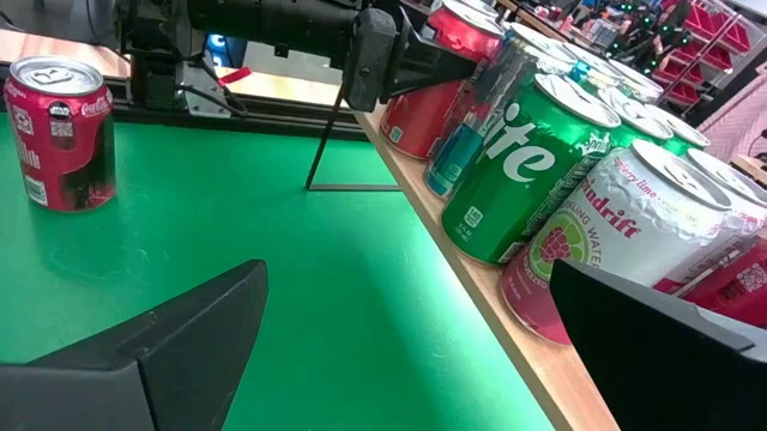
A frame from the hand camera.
Q: If you walked around to the far side and faced the camera, would the red cola can at column 467, row 30 be on your left or right relative to the red Coca-Cola can at column 56, row 93?
A: left
Q: A card covers exactly one half of the image, left or right. Which half must it be if the red Coca-Cola can at column 56, row 93 is hidden?
A: left
Q: If the camera focused exactly on the green can at column 547, row 137, would the blue can at column 446, row 171 be blurred because it lies behind the focus or in front of the focus?
A: behind the focus
Q: From the camera's view, is it false that the red cola can at column 467, row 30 is to the left of the gripper?
A: yes
Q: If the green can at column 547, row 137 swapped spots with whatever lies at the centre of the frame, would the green can at column 547, row 137 head right or left?
A: left
